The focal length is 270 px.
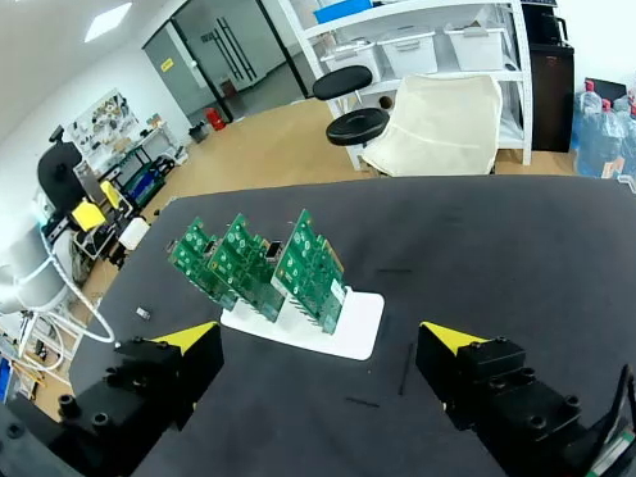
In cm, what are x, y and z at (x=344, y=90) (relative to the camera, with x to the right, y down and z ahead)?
(12.2, -72.3, 117.7)

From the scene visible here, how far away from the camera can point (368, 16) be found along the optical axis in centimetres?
94.5

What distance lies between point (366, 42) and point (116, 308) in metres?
1.536

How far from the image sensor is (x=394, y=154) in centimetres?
111.3

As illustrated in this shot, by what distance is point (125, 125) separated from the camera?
3.105 metres

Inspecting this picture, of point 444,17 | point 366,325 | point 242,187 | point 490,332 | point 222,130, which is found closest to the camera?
point 490,332

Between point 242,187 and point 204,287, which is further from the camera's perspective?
point 242,187

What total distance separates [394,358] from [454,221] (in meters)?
0.192

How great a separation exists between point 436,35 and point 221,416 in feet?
5.438

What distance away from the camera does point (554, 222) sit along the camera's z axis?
0.803ft

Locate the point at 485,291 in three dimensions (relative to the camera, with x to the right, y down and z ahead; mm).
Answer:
(177, 58, 245)

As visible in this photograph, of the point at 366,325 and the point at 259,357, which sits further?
the point at 259,357

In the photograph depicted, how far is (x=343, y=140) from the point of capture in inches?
44.19

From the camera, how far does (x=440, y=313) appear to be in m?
0.255

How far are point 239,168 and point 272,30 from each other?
73.74 inches

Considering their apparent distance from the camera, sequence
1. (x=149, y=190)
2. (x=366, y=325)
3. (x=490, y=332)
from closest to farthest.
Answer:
(x=490, y=332)
(x=366, y=325)
(x=149, y=190)

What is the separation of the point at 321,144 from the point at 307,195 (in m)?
1.898

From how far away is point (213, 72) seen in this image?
3.272 m

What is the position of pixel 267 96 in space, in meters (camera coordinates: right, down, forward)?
(-0.741, -2.016, 3.446)

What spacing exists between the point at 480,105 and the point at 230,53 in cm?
348.6

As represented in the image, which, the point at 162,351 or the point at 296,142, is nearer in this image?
the point at 162,351

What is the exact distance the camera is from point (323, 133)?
2370 mm

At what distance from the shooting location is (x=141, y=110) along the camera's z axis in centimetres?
332.8
